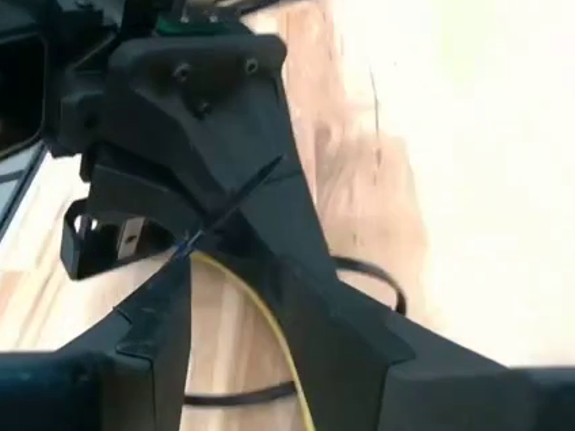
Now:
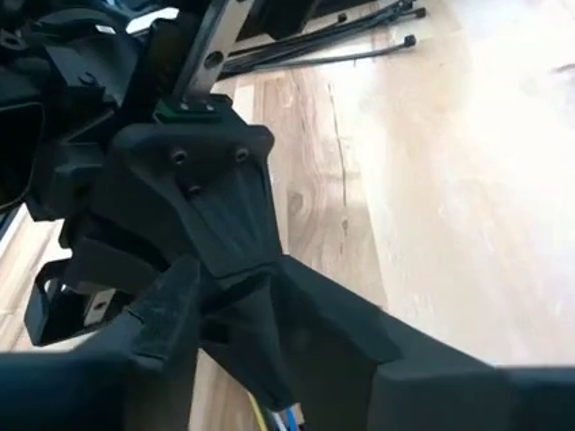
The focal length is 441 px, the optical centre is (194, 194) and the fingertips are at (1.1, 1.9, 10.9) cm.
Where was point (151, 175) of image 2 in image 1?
[155, 94]
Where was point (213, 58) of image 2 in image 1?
out of view
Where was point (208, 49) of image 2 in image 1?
out of view
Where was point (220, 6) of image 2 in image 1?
out of view
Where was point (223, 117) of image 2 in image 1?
[228, 28]
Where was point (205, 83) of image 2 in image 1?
out of view
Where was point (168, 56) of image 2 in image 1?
out of view
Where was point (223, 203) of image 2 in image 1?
[235, 120]
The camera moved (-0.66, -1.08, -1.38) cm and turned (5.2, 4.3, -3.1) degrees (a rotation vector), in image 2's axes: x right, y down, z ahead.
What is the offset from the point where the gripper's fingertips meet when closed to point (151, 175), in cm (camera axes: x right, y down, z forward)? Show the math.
Same point in image 1: (155, 94)
Lens distortion: small
With the camera's turn undone = (155, 94) rotated by (-5.2, -4.3, 3.1) degrees = (127, 132)
Shift in y = 132 − 175 = -43 px
Pixels from centre = 132 − 194 = -62 px
Depth = (focal length × move down − pixels from centre × move ahead) / shift = (441 × (-1.08) − (-62) × (-1.38)) / (-43) = (-476.28 − 85.56) / (-43) = -561.84 / (-43) = 13.1 cm
Right of the camera = (x − centre x) × depth / focal length = (151 − 194) × 13.1 / 441 = -1.3 cm
Down from the camera = (y − centre y) × depth / focal length = (175 − 194) × 13.1 / 441 = -0.6 cm
Offset = (right, down, depth) − fingertips = (-1.3, -0.6, 13.1) − (1.1, 1.9, 10.9) = (-2.4, -2.5, 2.2) cm
If I closed now, would that point be between the fingertips? no
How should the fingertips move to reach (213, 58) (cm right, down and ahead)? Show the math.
Same point in image 1: out of view, so can't triangulate
Depth by eye ≈ 12.9 cm
Right of the camera = (x − centre x) × depth / focal length = (213 − 194) × 12.9 / 441 = 0.6 cm
Down from the camera = (y − centre y) × depth / focal length = (58 − 194) × 12.9 / 441 = -4.0 cm
Offset = (right, down, depth) − fingertips = (0.6, -4.0, 12.9) − (1.1, 1.9, 10.9) = (-0.5, -5.9, 2.0) cm
If I closed now, would that point be between the fingertips? no
